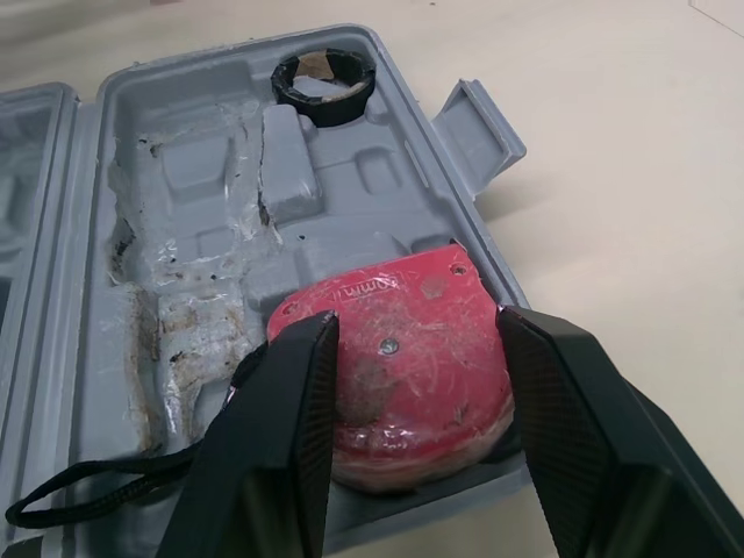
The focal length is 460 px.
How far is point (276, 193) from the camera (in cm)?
16.0
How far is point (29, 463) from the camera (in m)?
0.11
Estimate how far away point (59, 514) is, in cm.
9.7
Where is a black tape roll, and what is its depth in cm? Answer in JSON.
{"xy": [331, 64], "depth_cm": 21.0}
